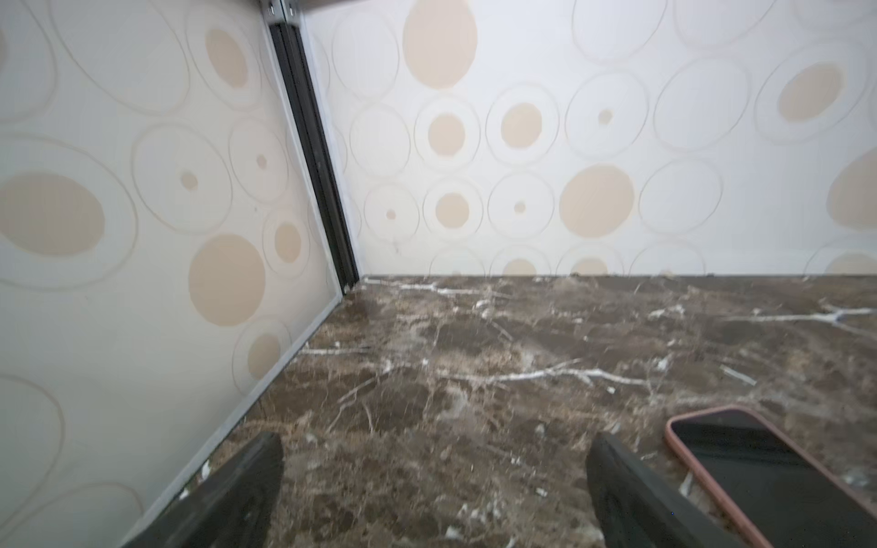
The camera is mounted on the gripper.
Q: Does the end effector have to travel left to line up with the phone case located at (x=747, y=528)? Yes or no?
A: No
Q: What forward advance puts the fingertips level with the phone case (cm)?
A: 4.1
Q: need the TCP aimed at the phone case, camera frame up or down?
A: down
